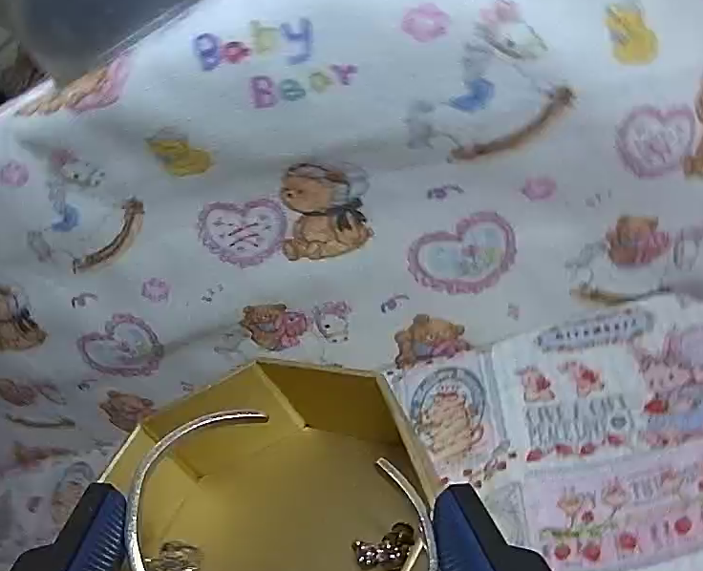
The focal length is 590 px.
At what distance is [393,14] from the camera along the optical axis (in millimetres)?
134

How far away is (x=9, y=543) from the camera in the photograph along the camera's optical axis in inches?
8.99

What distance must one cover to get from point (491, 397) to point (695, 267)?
0.09 metres

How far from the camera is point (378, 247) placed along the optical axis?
0.19 metres

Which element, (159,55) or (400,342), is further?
(400,342)

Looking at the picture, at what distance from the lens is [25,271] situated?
19.0 centimetres

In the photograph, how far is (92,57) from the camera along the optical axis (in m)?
0.16

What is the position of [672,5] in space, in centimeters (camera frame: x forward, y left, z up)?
(13.0, -9.0, 7.8)

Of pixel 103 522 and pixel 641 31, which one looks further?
pixel 641 31

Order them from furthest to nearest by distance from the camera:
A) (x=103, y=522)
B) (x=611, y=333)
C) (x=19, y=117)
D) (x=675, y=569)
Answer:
(x=611, y=333) → (x=19, y=117) → (x=675, y=569) → (x=103, y=522)

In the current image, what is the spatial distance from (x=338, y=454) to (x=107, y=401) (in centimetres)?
10.8

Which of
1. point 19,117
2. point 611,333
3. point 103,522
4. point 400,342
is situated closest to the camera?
point 103,522

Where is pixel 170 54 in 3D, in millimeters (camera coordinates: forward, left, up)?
(142, 46, 62)

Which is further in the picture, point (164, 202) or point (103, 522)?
point (164, 202)

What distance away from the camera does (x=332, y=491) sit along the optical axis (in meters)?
0.19

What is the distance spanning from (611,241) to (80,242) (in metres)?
0.18

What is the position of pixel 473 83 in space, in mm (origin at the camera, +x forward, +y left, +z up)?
(145, -32, 53)

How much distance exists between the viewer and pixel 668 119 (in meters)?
0.15

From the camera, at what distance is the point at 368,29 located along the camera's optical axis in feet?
0.45

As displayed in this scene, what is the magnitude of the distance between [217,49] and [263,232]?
0.06 metres

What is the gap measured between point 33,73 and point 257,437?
206mm

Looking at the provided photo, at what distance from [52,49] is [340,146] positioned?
0.10 meters

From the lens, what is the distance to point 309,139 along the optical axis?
0.16 metres
